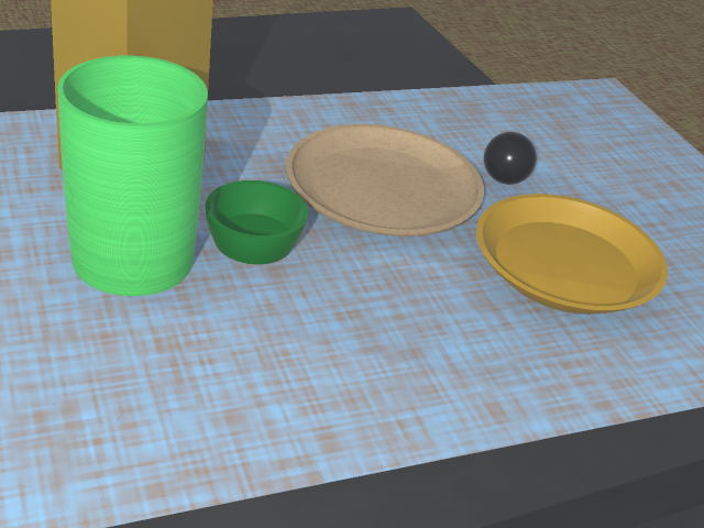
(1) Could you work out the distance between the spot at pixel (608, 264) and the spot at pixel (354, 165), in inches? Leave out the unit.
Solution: 8
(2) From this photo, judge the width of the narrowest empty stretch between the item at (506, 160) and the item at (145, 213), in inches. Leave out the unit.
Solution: 9
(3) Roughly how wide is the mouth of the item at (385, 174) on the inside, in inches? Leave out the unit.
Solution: 5
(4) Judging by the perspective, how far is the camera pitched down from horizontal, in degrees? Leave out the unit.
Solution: 37
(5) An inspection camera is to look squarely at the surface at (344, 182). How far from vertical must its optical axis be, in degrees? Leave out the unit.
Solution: 0
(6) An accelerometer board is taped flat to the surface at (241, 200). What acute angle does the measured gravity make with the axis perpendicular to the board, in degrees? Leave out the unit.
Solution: 74
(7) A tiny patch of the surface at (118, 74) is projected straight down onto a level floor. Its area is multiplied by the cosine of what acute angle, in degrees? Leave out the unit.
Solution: 90
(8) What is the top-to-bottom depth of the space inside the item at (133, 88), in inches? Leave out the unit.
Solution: 4
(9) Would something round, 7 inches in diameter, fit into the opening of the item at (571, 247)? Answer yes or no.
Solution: No.
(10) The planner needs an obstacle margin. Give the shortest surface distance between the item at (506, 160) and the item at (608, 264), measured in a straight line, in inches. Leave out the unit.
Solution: 1
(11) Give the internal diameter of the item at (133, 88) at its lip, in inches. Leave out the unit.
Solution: 3
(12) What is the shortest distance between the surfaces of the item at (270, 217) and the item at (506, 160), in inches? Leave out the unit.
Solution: 6
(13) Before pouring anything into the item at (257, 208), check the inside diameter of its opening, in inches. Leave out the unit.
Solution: 2
